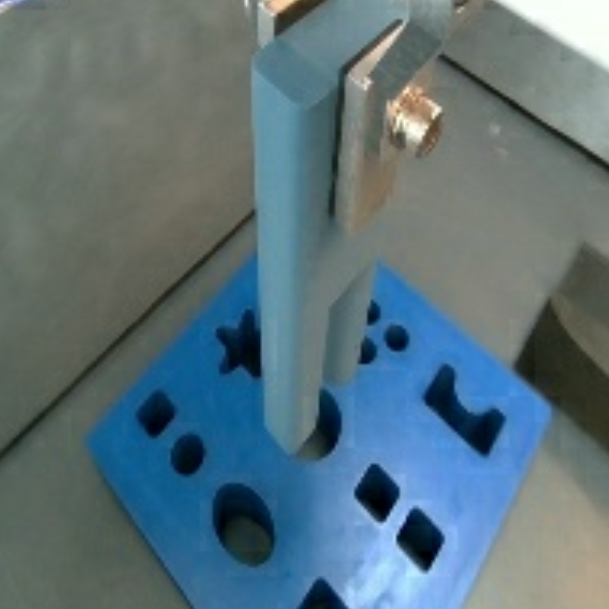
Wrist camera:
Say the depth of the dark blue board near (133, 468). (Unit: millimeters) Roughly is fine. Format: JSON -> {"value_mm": 332}
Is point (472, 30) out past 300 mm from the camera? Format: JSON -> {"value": true}
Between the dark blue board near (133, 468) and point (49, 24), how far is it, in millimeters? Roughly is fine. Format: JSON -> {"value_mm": 265}
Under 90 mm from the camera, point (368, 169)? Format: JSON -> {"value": false}
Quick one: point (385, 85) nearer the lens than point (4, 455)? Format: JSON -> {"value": true}
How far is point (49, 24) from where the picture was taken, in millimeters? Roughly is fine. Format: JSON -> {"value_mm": 381}
